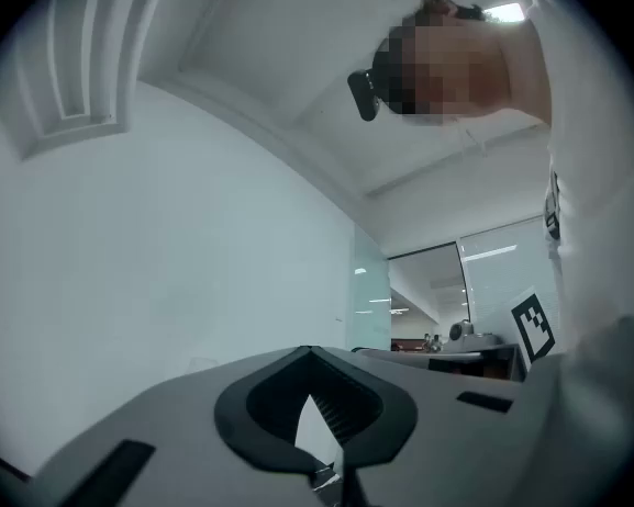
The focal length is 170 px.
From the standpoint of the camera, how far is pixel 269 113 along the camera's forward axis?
1564mm

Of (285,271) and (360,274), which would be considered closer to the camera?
(285,271)

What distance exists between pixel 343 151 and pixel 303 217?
4.597ft

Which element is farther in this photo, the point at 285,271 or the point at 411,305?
the point at 411,305

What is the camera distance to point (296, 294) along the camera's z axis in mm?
1042

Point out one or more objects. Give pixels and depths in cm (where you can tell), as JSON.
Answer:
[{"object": "marker cube", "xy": [535, 326]}, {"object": "white wall", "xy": [177, 258], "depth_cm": 61.5}, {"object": "glass partition", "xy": [373, 302]}]

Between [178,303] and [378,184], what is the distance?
8.425 feet

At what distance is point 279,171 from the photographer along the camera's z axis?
4.057 feet

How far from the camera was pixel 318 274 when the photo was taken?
4.026ft

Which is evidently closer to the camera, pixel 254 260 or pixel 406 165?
pixel 254 260

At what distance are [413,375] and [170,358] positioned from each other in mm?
868

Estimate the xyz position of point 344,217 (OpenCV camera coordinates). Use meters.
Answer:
(0.291, -0.380, 1.731)

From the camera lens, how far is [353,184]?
2367 mm

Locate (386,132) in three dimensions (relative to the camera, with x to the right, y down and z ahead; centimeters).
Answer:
(85.9, -150.2, 173.4)

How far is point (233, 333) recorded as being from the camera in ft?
2.311

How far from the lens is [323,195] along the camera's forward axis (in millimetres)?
1580

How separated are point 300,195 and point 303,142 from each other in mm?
1011

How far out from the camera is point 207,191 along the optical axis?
31.12 inches
